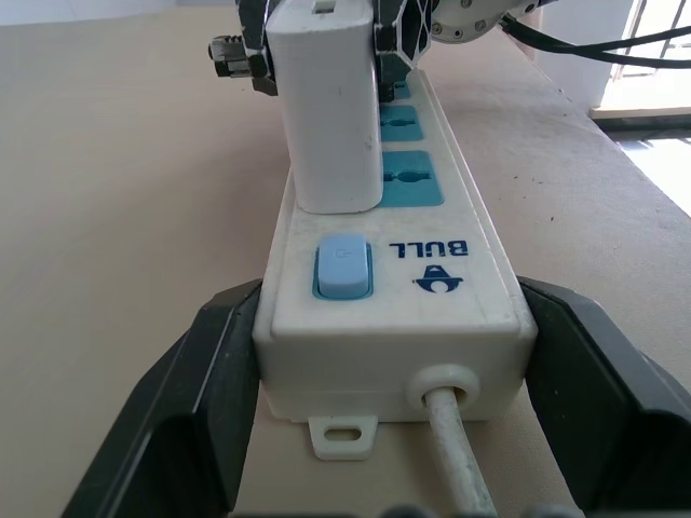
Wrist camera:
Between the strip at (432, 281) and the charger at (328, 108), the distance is 0.045 meters.
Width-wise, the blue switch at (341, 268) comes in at 0.012 meters.
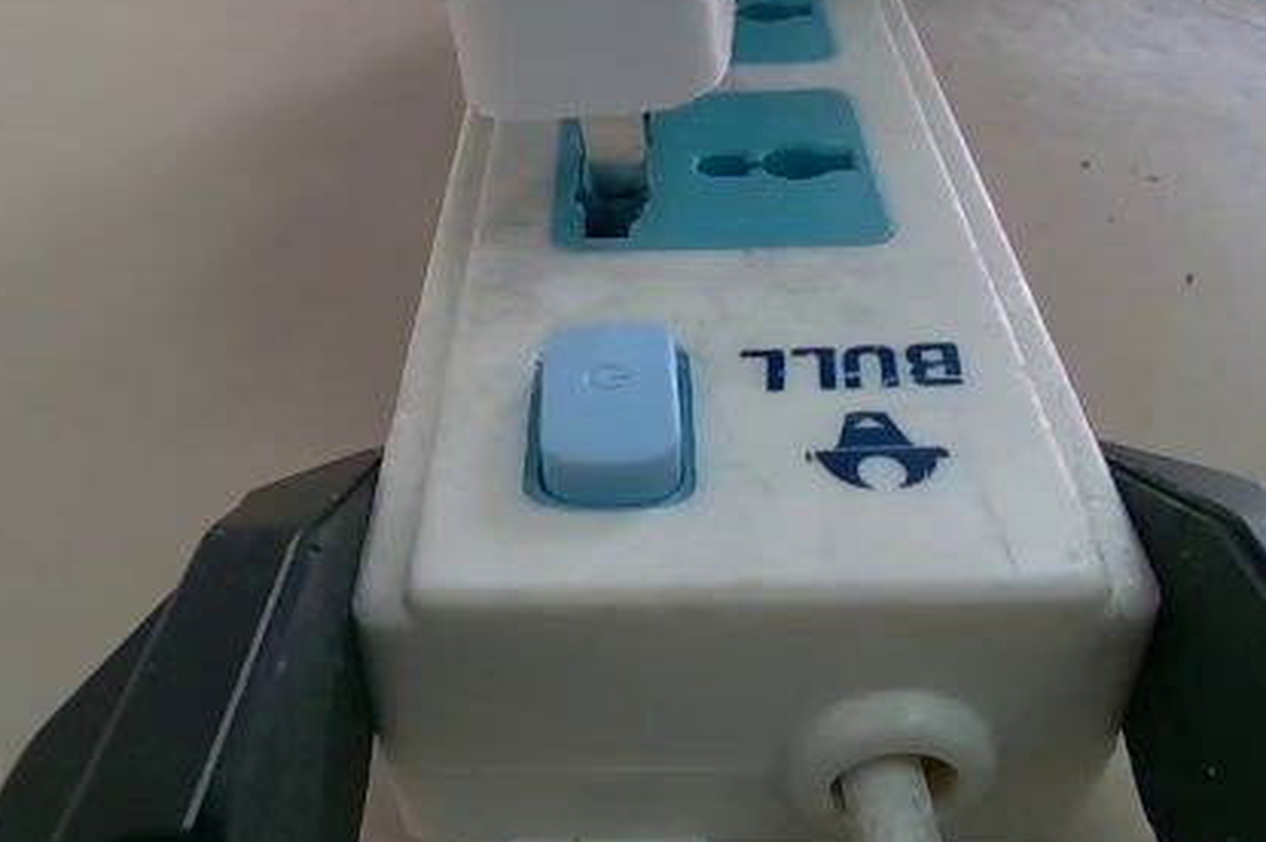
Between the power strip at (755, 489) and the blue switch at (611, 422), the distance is 0.012 meters.
